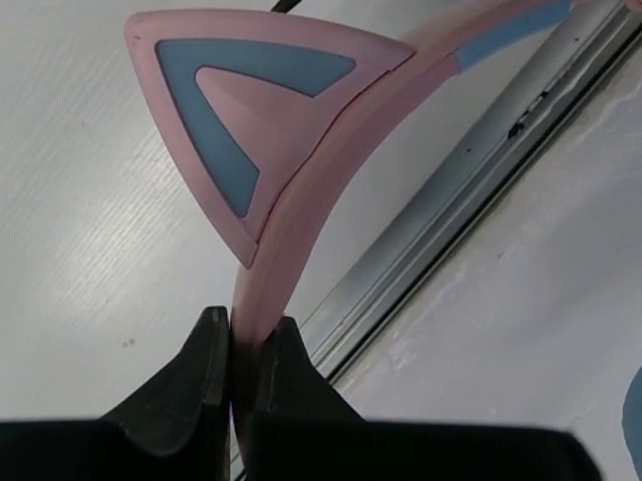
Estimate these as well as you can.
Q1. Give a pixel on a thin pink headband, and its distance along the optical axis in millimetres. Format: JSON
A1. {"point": [292, 225], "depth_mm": 115}

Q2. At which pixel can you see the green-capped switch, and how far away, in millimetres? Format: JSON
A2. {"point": null, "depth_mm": null}

